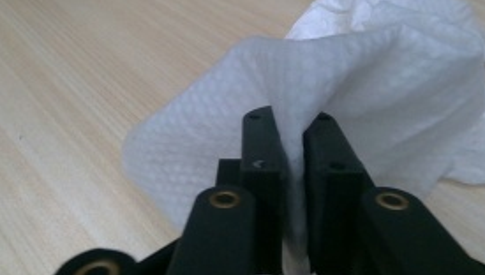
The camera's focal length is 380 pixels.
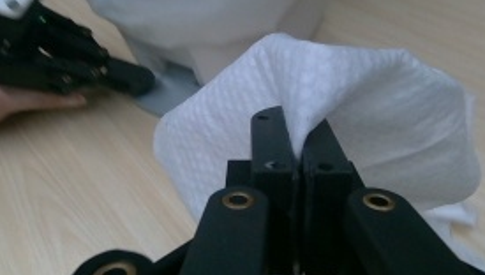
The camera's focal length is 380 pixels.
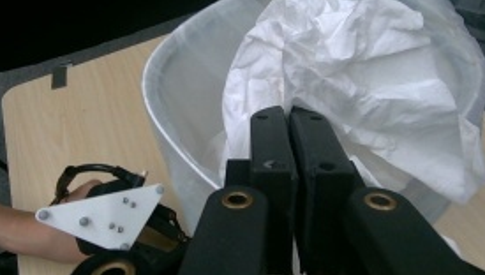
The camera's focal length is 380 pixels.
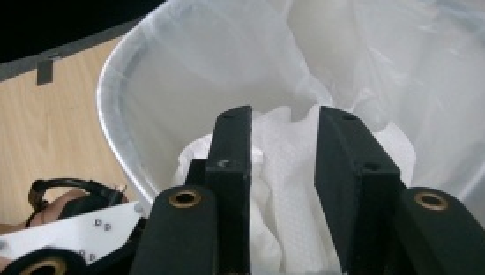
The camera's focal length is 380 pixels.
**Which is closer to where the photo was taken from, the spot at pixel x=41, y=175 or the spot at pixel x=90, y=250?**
The spot at pixel x=90, y=250.

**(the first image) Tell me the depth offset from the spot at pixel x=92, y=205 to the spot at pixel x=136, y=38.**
1.3 in.

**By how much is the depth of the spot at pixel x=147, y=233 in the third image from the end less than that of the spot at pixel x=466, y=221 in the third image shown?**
6.2 in.

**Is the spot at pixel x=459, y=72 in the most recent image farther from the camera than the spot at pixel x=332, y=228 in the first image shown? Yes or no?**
Yes.

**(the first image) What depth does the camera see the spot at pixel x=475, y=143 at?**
5.0 in.

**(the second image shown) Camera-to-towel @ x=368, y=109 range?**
4.5 in.

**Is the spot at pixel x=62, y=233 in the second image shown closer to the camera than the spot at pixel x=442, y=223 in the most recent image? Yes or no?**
No.

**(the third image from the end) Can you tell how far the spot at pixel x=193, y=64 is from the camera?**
11.8 in.

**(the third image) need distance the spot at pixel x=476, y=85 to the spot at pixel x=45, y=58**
55.4 in.

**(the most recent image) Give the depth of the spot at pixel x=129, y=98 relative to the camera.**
8.2 in.

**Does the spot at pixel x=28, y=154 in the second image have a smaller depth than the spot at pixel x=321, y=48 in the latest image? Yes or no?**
No.

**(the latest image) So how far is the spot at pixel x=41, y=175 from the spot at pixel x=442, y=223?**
18.7 in.

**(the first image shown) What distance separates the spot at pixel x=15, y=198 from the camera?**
6.0 in.

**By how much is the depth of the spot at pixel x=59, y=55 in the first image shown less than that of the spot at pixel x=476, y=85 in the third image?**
1.8 in.

